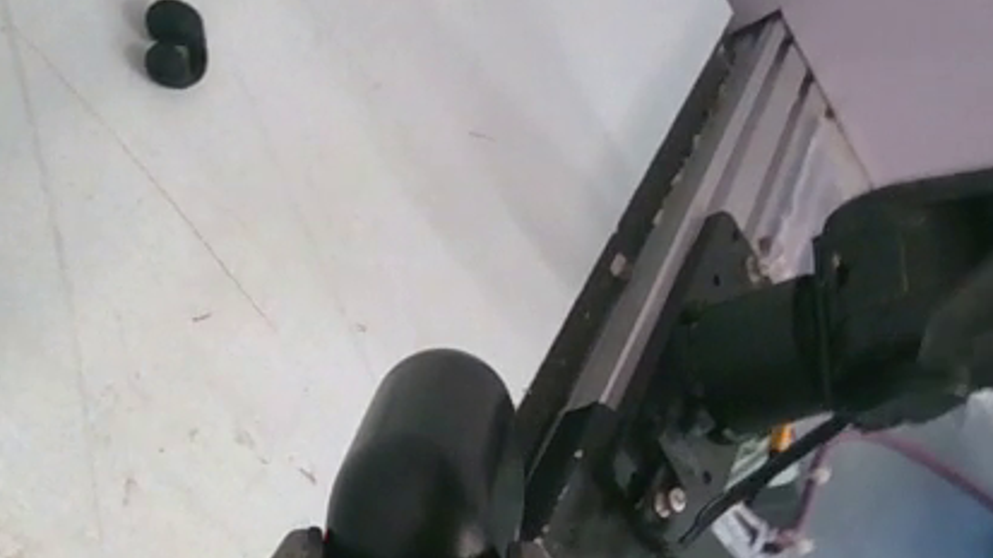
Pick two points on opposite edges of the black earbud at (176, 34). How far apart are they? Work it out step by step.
True size ≈ 2.5 cm
Edge pixels: (176, 1), (176, 87)
Apparent size = 87 − 1 = 86 px
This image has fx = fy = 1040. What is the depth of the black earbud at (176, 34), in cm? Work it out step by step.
Distance from the camera = focal length × true size ÷ apparent size = 1040 × 2.5 ÷ 86 = 30.2 cm
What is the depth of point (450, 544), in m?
0.136
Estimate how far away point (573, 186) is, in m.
0.466
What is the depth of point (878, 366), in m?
0.396
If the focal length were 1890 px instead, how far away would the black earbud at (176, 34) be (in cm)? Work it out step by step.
Distance from the camera = focal length × true size ÷ apparent size = 1890 × 2.5 ÷ 86 = 54.9 cm
